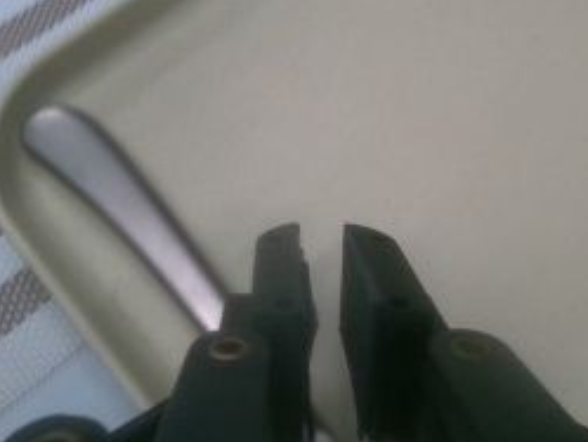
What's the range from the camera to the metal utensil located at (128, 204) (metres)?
0.130m or so.
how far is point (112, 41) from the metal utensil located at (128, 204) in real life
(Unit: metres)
~0.046m
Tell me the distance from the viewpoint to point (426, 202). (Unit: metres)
About 0.135m from the camera.
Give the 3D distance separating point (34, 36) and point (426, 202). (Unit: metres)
Just about 0.122m.
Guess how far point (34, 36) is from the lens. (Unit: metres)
About 0.148m.
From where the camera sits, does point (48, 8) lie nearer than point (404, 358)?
no
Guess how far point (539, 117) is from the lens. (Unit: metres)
Approximately 0.144m.
